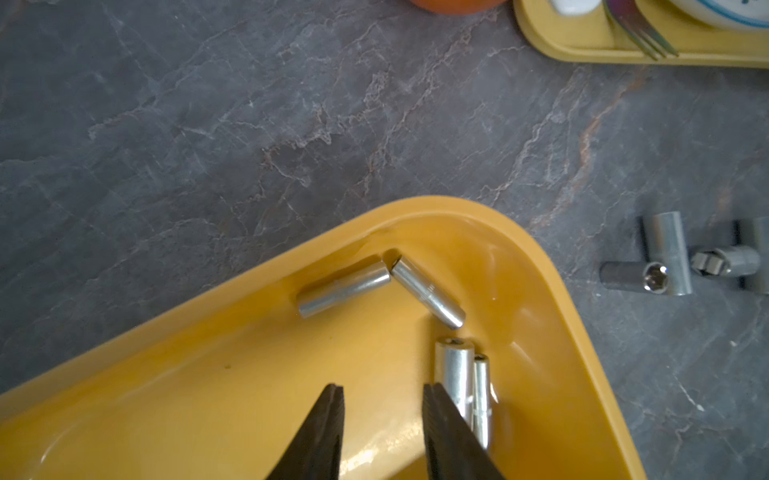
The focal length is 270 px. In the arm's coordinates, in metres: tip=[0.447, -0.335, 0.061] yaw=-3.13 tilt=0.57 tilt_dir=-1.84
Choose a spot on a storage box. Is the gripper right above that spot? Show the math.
Storage box: at (553, 316)
Going straight down, the gripper lands at: (366, 351)
Gap right in the picture ≈ 0.060 m
Gap up in the picture ≈ 0.025 m
Picture right, in the arm's axes = (cos(yaw), sin(yaw)) = (cos(-3.13), sin(-3.13)) = (-1.000, -0.012)
Picture up, in the arm's axes = (-sin(yaw), cos(yaw)) = (0.012, -1.000)
Move = gap right × picture right + gap up × picture up = 0.060 × (-1.000, -0.012) + 0.025 × (0.012, -1.000) = (-0.060, -0.026) m
Goal = tip + move = (0.447, -0.335) + (-0.060, -0.026) = (0.387, -0.361) m
Length of the move = √((-0.060)² + (-0.026)²) = 0.065 m
Lined up (within 0.02 m)? 0.065 ≥ 0.02, so no
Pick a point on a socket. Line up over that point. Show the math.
Socket: at (453, 365)
Going straight down, the gripper lands at: (366, 351)
Gap right in the picture ≈ 0.042 m
Gap up in the picture ≈ -0.004 m
Picture right, in the arm's axes = (cos(yaw), sin(yaw)) = (cos(-3.13), sin(-3.13)) = (-1.000, -0.012)
Picture up, in the arm's axes = (-sin(yaw), cos(yaw)) = (0.012, -1.000)
Move = gap right × picture right + gap up × picture up = 0.042 × (-1.000, -0.012) + (-0.004) × (0.012, -1.000) = (-0.042, 0.003) m
Goal = tip + move = (0.447, -0.335) + (-0.042, 0.003) = (0.405, -0.332) m
Length of the move = √((-0.042)² + 0.003²) = 0.042 m
Lined up already (within 0.02 m)? 0.042 ≥ 0.02, so no
